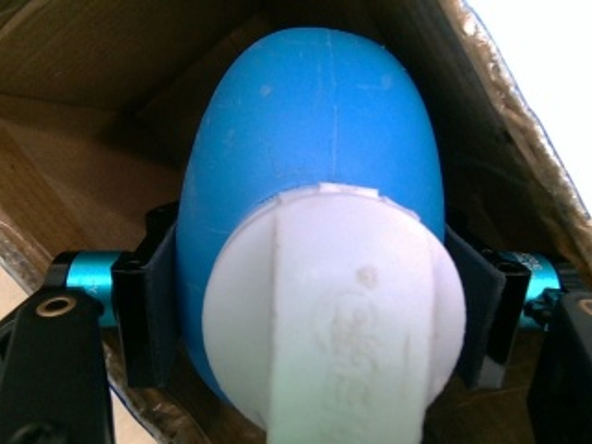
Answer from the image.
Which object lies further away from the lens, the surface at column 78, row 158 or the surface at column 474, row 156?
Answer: surface at column 78, row 158
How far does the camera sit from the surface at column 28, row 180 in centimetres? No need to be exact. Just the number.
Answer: 10
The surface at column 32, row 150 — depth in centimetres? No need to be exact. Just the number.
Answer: 11
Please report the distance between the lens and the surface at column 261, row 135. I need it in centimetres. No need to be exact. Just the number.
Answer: 8
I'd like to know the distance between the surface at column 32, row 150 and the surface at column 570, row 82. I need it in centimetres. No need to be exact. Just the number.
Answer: 27
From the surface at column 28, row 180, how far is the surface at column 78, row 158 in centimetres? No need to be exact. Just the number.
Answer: 3
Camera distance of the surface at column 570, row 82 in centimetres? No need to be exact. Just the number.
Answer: 24
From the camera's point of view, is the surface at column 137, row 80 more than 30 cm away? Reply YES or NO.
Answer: NO
